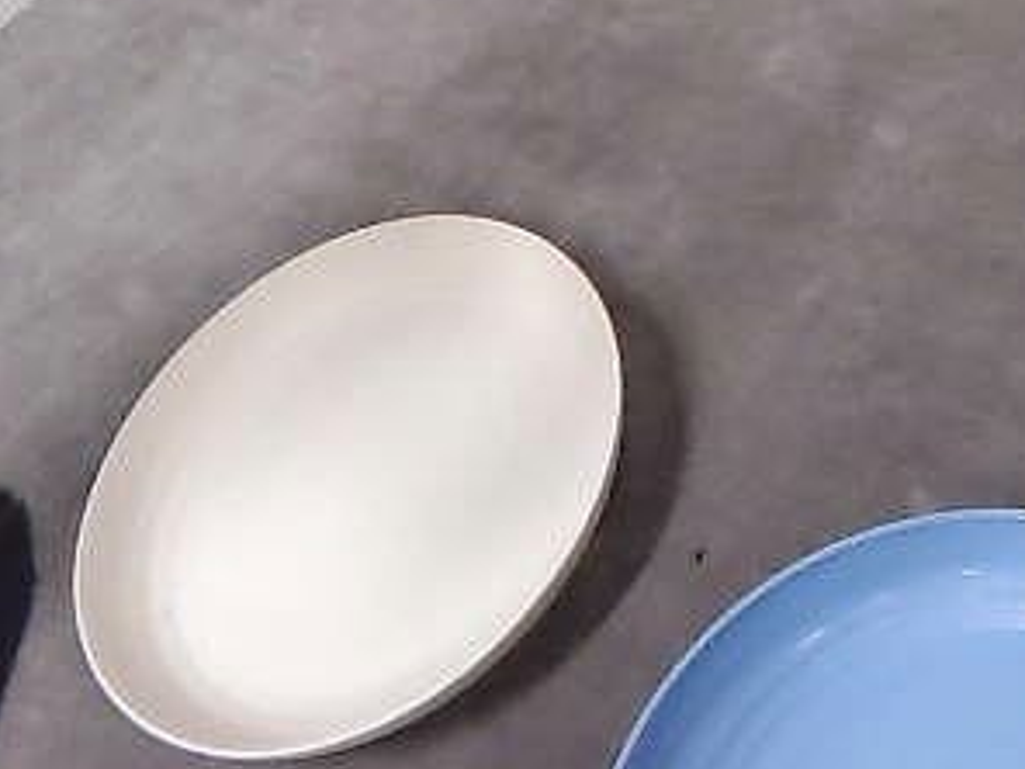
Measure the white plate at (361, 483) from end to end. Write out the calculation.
Real size ≈ 19.9 cm
Opposite edges: (127, 716), (577, 265)
Size in the image = √((577 - 127)² + (716 - 265)²) = 637 px
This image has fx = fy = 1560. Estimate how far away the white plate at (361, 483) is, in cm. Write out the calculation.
Distance from the camera = focal length × real size / size in the image = 1560 × 19.9 / 637 = 48.7 cm
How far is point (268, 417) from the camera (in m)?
0.569
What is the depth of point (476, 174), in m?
0.626
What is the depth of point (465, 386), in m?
0.540
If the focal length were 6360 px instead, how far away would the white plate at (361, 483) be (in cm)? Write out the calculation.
Distance from the camera = focal length × real size / size in the image = 6360 × 19.9 / 637 = 198.7 cm
